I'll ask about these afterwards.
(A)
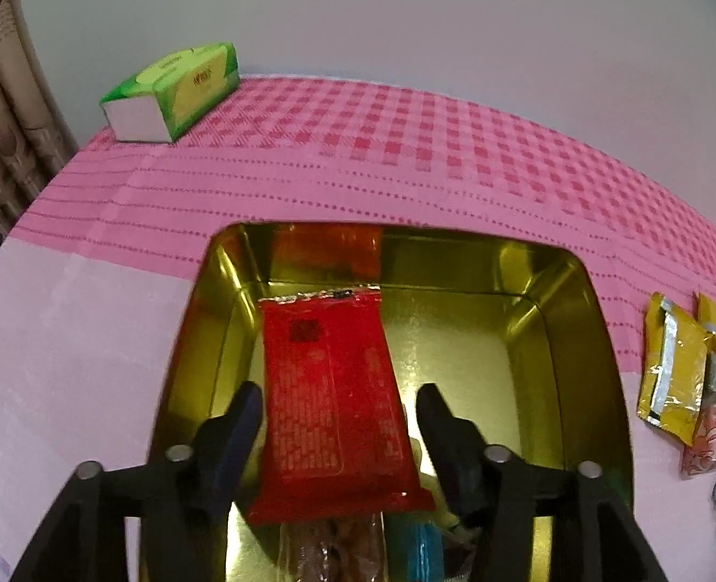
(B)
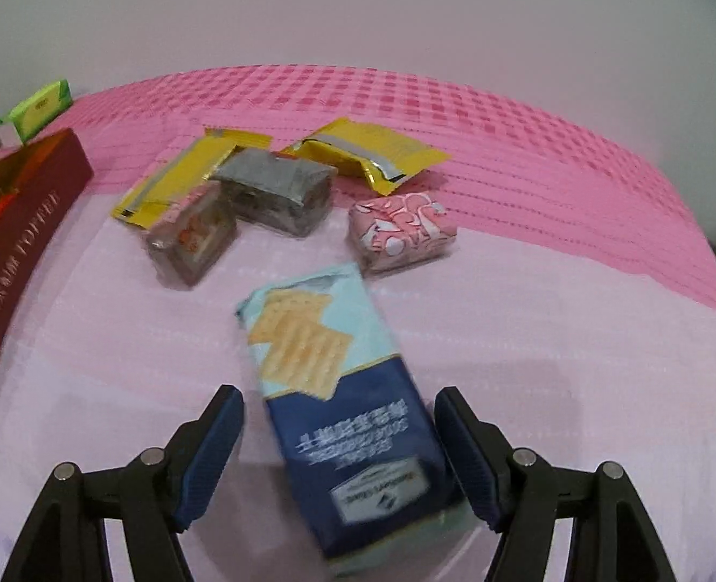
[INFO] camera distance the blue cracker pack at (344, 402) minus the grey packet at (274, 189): -4.9 centimetres.
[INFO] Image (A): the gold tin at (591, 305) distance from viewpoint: 12.5 centimetres.
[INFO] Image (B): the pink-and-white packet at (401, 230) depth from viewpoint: 14.7 centimetres.
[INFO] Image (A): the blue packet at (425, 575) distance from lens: 8.3 centimetres.
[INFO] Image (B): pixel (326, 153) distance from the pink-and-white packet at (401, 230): 8.2 centimetres.
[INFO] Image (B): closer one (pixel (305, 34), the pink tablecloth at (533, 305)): The pink tablecloth at (533, 305).
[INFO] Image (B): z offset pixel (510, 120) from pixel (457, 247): 12.3 centimetres.
